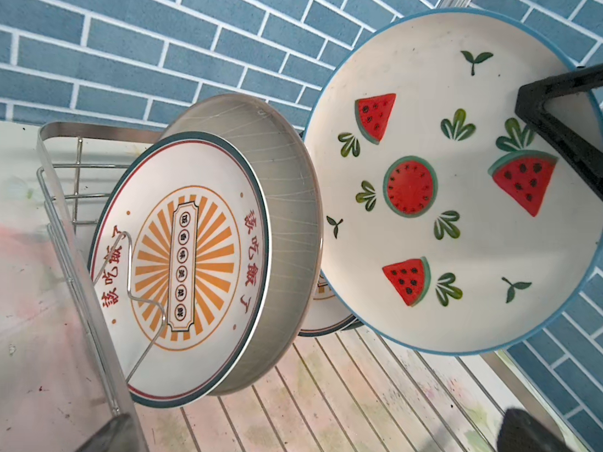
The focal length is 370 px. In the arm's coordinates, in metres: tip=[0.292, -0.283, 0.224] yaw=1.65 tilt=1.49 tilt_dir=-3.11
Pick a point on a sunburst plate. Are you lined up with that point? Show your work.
Sunburst plate: at (181, 263)
Spot straight below the gripper: below the image
Offset right in the image ≈ -0.045 m
Offset up in the image ≈ 0.164 m
Image right, in the arm's axes = (cos(yaw), sin(yaw)) = (cos(1.65), sin(1.65)) = (-0.079, 0.997)
Image up, in the arm's axes = (-sin(yaw), cos(yaw)) = (-0.997, -0.079)
Move = offset right · image right + offset up · image up = -0.045 · (-0.079, 0.997) + 0.164 · (-0.997, -0.079) = (-0.160, -0.058) m
Goal = tip + move = (0.292, -0.283) + (-0.160, -0.058) = (0.132, -0.341) m
Length of the move = √((-0.160)² + (-0.058)²) = 0.170 m
Lined up (within 0.02 m)? 0.170 ≥ 0.02, so no
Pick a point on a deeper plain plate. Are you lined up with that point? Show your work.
Deeper plain plate: at (299, 194)
Spot straight below the gripper: below the image
Offset right in the image ≈ 0.003 m
Offset up in the image ≈ 0.149 m
Image right, in the arm's axes = (cos(yaw), sin(yaw)) = (cos(1.65), sin(1.65)) = (-0.079, 0.997)
Image up, in the arm's axes = (-sin(yaw), cos(yaw)) = (-0.997, -0.079)
Move = offset right · image right + offset up · image up = 0.003 · (-0.079, 0.997) + 0.149 · (-0.997, -0.079) = (-0.149, -0.009) m
Goal = tip + move = (0.292, -0.283) + (-0.149, -0.009) = (0.143, -0.292) m
Length of the move = √((-0.149)² + (-0.009)²) = 0.149 m
Lined up (within 0.02 m)? 0.149 ≥ 0.02, so no
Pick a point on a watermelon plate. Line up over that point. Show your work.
Watermelon plate: at (447, 194)
Spot straight below the gripper: below the image
Offset right in the image ≈ 0.089 m
Offset up in the image ≈ 0.155 m
Image right, in the arm's axes = (cos(yaw), sin(yaw)) = (cos(1.65), sin(1.65)) = (-0.079, 0.997)
Image up, in the arm's axes = (-sin(yaw), cos(yaw)) = (-0.997, -0.079)
Move = offset right · image right + offset up · image up = 0.089 · (-0.079, 0.997) + 0.155 · (-0.997, -0.079) = (-0.162, 0.076) m
Goal = tip + move = (0.292, -0.283) + (-0.162, 0.076) = (0.130, -0.207) m
Length of the move = √((-0.162)² + 0.076²) = 0.179 m
Lined up to begin with (within 0.02 m)? 0.179 ≥ 0.02, so no
